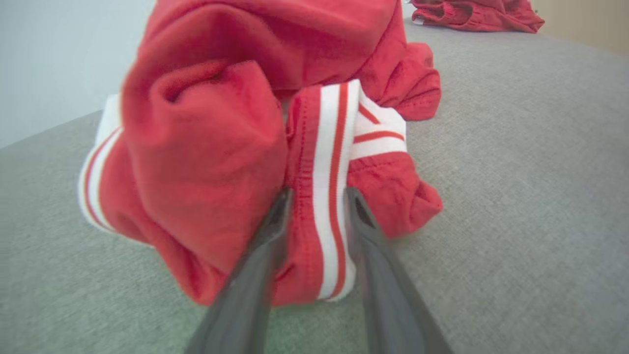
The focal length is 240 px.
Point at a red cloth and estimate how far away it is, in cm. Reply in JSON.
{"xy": [466, 15], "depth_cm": 32.6}
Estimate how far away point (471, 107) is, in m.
0.19
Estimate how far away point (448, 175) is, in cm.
14.7
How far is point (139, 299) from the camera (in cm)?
10.2
